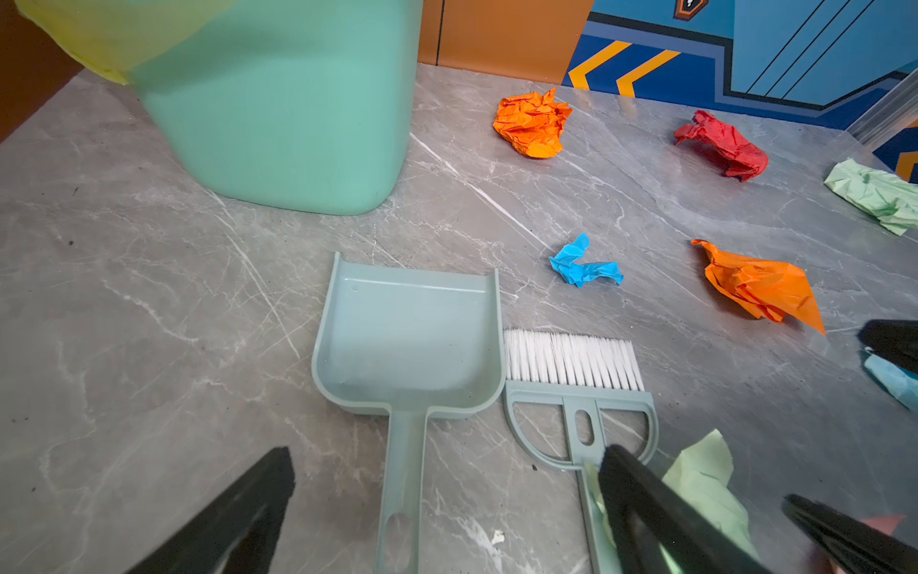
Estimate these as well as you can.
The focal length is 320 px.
### For an arm entering from the right edge of the camera's view, which of the small blue scrap seen at (578, 273) or the dustpan lip seen at (368, 407) is first in line?
the small blue scrap

### If the dustpan lip seen at (368, 407) were picked up and set down right beside the small blue scrap seen at (578, 273), would it have moved mostly away from the camera or toward the camera?
away from the camera

### In this photo, which way should my eyes move to go from the dustpan lip seen at (368, 407) to the small blue scrap seen at (578, 273), right or left?
right

### With only the camera's flash lighting them and equally reflective surfaces, which should I tell someone will look dimmer, the dustpan lip seen at (368, 407) or the small blue scrap seen at (578, 273)?
the small blue scrap

